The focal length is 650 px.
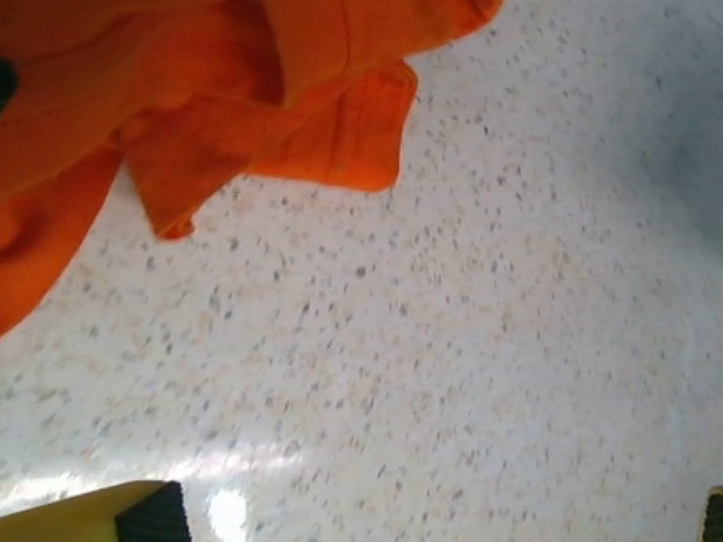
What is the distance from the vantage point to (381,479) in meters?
0.243

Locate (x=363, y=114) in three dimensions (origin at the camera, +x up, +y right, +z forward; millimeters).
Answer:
(47, 1, 196)

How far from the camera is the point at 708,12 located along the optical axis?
1.010 feet

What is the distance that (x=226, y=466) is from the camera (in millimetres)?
207

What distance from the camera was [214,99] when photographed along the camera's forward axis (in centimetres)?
16.4

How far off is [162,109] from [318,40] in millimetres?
43

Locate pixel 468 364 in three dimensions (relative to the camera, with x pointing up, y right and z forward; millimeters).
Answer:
(-37, 43, 257)

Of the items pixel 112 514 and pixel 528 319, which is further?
pixel 528 319

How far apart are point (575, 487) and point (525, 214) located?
0.481 feet

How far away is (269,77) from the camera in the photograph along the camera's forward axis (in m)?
0.162

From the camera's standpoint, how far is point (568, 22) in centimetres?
25.6

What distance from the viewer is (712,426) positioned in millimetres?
381

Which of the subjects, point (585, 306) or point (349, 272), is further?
point (585, 306)

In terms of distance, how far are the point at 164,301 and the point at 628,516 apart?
287mm

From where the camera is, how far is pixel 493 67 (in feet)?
0.782

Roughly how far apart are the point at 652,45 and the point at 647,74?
1.3 centimetres

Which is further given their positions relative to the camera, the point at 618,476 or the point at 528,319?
the point at 618,476
